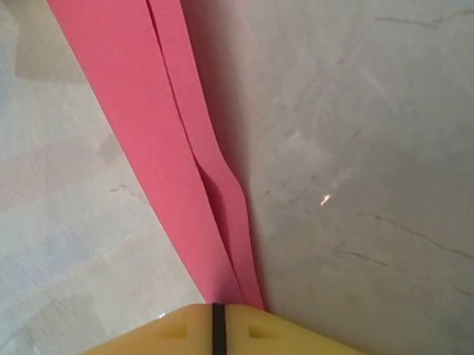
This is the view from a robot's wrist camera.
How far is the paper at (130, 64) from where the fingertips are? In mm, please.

52

